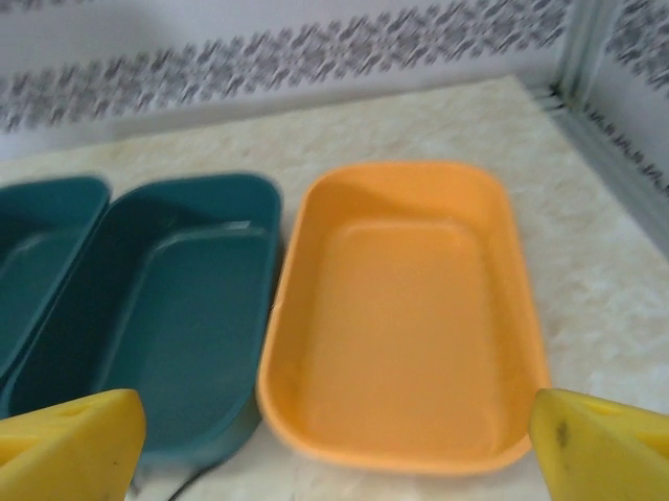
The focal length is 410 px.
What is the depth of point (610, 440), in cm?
6.8
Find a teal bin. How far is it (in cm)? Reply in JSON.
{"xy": [161, 310], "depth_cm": 36.1}
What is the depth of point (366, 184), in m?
0.375
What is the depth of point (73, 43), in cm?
48.0
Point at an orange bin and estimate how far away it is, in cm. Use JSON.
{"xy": [402, 364], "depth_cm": 30.0}
